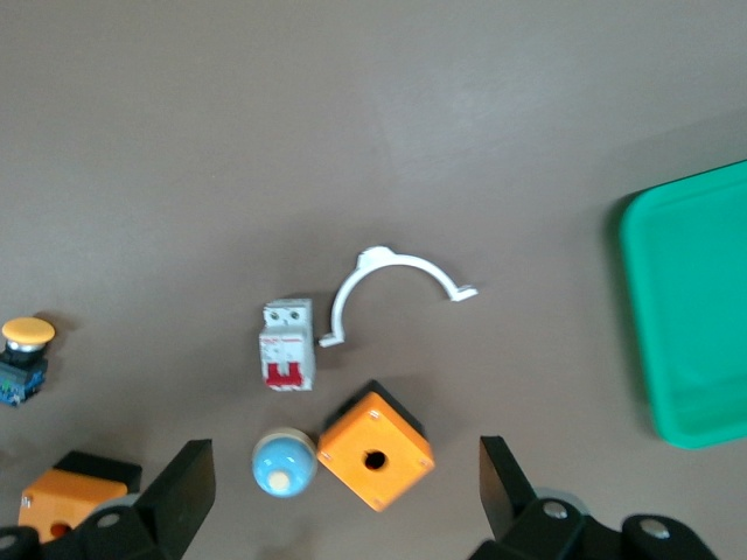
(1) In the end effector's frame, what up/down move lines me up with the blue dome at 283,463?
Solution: down 14.6 cm
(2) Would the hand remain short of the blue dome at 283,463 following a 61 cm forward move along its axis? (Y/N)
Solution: N
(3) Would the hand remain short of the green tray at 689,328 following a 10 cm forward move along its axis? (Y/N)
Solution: Y
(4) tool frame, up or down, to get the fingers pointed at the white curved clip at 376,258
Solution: up
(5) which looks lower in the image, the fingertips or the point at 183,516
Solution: the point at 183,516
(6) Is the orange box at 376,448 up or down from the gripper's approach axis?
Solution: down
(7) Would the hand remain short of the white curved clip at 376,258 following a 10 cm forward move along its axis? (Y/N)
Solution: Y
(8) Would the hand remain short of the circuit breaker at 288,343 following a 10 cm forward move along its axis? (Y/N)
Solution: Y
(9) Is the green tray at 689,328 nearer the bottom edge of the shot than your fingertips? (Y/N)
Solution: N
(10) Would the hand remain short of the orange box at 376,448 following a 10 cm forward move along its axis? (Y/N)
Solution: Y
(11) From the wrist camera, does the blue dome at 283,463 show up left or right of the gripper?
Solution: left
